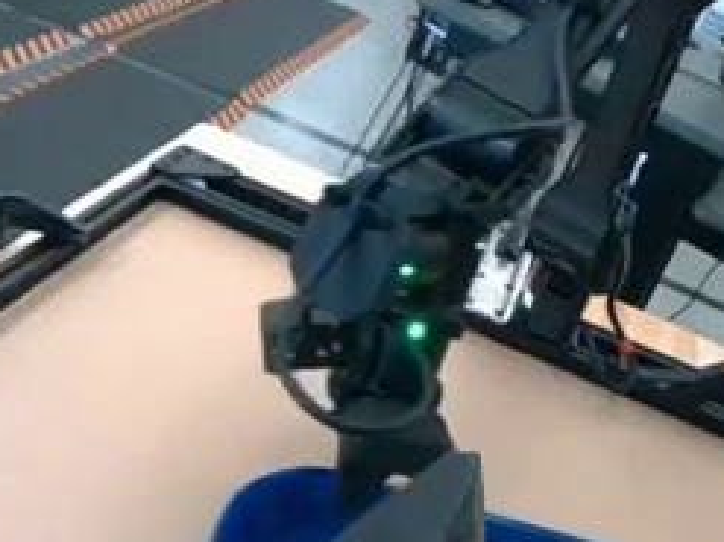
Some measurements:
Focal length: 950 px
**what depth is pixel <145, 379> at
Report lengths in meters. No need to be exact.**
Approx. 0.72 m.

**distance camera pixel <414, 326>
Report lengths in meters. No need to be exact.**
Approx. 0.54 m.

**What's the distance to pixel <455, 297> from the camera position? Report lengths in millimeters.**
Approx. 547 mm.

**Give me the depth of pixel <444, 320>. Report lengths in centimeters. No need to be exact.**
Approx. 54 cm.

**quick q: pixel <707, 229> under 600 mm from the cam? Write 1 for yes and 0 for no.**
0

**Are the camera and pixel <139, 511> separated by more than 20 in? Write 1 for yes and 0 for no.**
1

